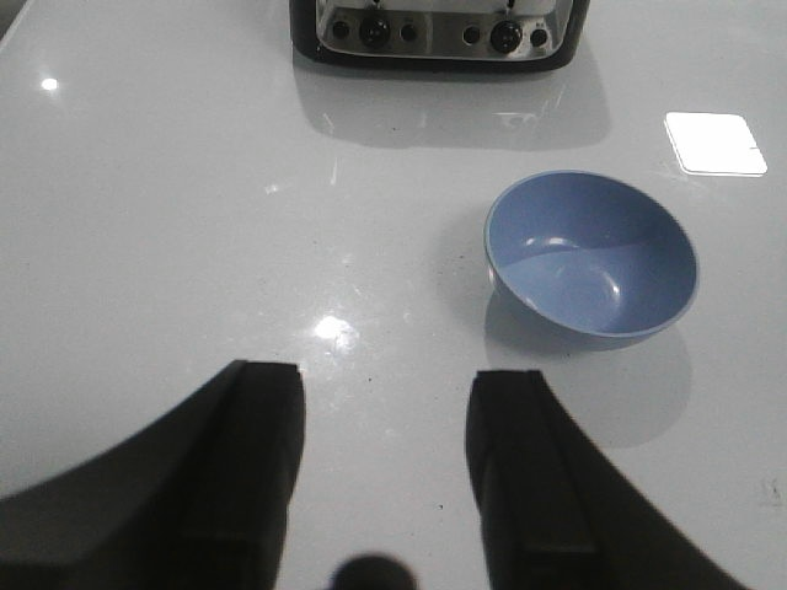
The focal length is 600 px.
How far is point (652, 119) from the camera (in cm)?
55.5
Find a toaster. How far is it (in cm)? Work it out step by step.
Location: (507, 36)
Edges: (292, 35), (579, 35)
Size in the image = 579 − 292 = 287 px
Physical size ≈ 25.9 cm
Distance = focal length × physical size ÷ size in the image = 600 × 25.9 ÷ 287 = 54.1 cm
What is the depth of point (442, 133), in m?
0.53
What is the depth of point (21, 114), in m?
0.51
